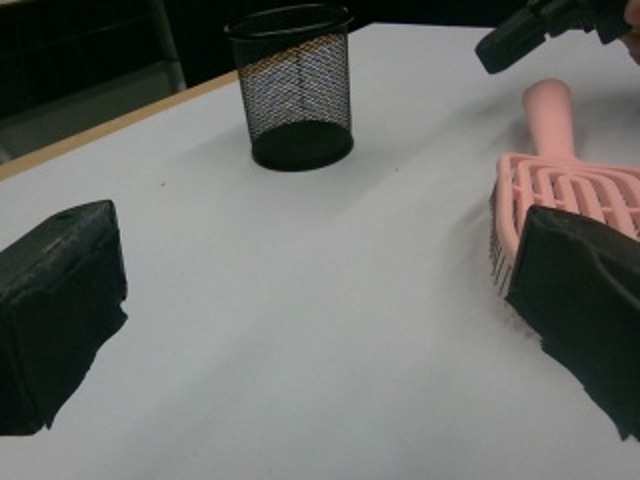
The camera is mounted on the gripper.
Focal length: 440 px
Q: Is the point at (189, 27) more than 300 cm from where the picture was taken? True or false?
A: False.
Q: need distance the point at (149, 431) to the point at (89, 279)
Answer in cm.
A: Roughly 11.6 cm.
Q: The point at (321, 287) and the point at (7, 71): distance? Answer in cm.
A: Roughly 169.2 cm.
Q: need distance the point at (189, 27) to the point at (559, 277)
Answer in cm.
A: Roughly 239.8 cm.
Q: How far from the camera would you say the point at (321, 287) is? Answer in cm.
A: Roughly 22.6 cm.
